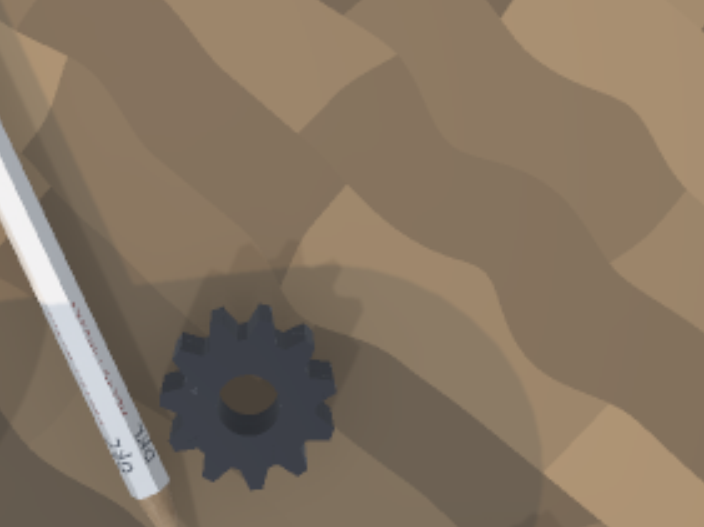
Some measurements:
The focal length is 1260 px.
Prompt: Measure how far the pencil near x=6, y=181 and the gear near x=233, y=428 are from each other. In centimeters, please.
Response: 6.2

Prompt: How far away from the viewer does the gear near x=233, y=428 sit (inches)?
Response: 9.3

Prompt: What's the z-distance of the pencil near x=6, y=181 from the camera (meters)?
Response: 0.223

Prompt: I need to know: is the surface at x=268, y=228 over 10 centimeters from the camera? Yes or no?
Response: Yes

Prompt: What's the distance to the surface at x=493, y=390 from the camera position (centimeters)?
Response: 24.7

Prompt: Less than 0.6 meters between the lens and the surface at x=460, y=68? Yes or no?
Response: Yes

